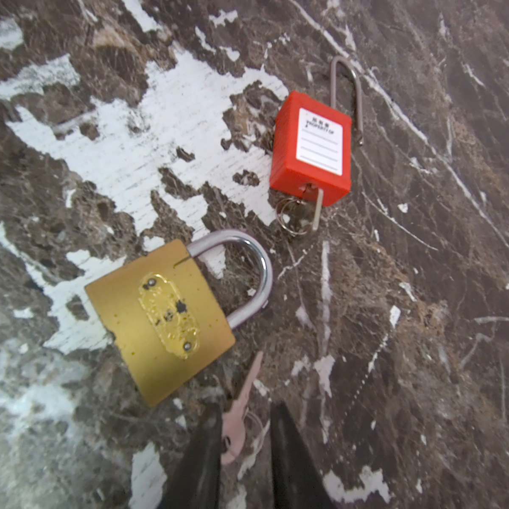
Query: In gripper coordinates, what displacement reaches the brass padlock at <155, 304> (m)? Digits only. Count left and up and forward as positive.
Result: (+0.032, +0.025, +0.025)
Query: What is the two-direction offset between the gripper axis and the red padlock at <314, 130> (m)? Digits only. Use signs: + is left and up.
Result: (-0.038, +0.075)
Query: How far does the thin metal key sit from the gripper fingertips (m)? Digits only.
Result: 0.031
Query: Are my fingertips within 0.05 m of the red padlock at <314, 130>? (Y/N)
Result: N.
